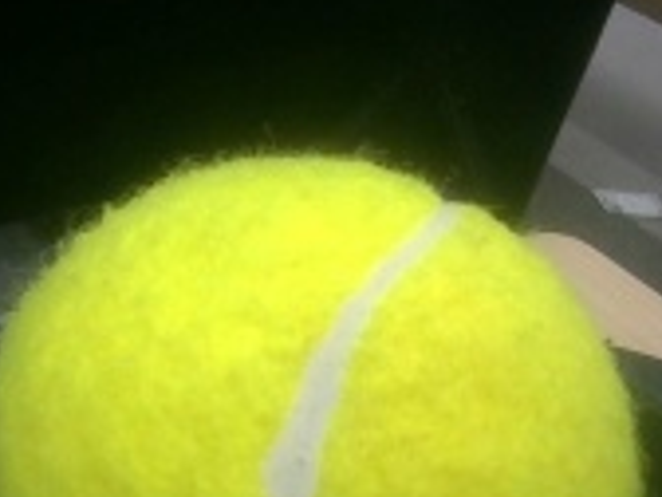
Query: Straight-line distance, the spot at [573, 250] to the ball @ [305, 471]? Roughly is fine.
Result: The distance is about 0.4 meters.
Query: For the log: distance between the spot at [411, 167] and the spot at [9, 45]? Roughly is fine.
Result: approx 0.7 meters
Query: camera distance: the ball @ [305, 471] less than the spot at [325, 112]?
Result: yes
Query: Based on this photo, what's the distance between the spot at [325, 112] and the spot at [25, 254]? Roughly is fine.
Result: My estimate is 0.6 meters.
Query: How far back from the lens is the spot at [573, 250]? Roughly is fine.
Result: The spot at [573, 250] sits about 0.5 meters away.
